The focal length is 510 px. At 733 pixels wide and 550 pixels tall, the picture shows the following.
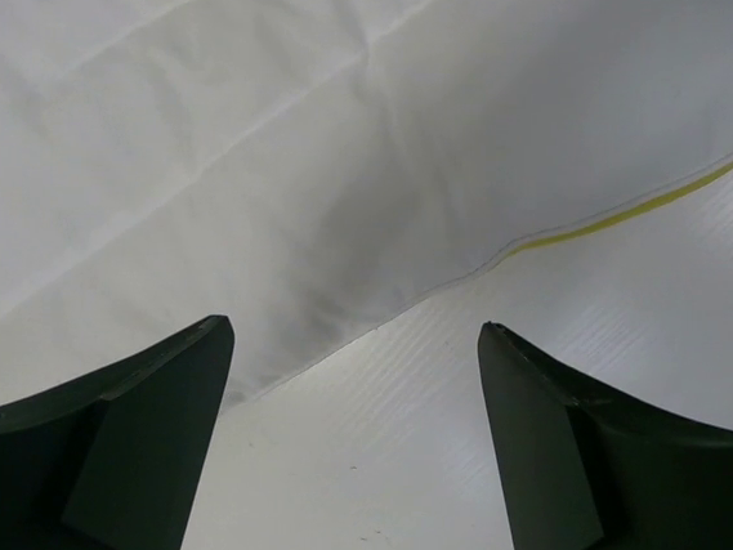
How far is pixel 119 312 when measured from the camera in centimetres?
23.8

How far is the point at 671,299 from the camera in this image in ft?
0.90

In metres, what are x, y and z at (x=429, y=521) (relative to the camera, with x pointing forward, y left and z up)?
(0.326, -0.041, -0.159)

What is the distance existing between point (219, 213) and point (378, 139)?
7.5cm

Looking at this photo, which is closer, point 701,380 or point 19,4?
point 19,4

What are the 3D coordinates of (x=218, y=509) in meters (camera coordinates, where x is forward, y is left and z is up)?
(0.347, 0.102, -0.161)

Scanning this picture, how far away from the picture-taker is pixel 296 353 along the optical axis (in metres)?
0.24

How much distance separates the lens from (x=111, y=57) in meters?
0.21

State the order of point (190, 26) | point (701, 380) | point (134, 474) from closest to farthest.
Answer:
point (134, 474) → point (190, 26) → point (701, 380)

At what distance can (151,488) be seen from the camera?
0.10 meters

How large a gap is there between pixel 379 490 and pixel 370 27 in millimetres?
269

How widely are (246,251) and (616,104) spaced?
15.8 cm

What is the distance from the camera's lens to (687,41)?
17.4cm

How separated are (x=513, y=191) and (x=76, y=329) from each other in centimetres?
21.1

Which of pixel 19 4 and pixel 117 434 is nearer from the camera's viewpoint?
pixel 117 434

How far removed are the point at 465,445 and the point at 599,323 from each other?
108mm

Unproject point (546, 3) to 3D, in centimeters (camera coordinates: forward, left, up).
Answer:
(18.0, -6.5, 9.8)

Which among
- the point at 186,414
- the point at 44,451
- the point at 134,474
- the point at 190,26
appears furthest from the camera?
the point at 190,26

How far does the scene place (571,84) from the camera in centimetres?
18.5

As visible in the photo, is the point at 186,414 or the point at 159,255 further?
the point at 159,255

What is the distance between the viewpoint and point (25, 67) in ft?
0.71

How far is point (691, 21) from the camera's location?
172 mm

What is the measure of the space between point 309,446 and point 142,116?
218 mm
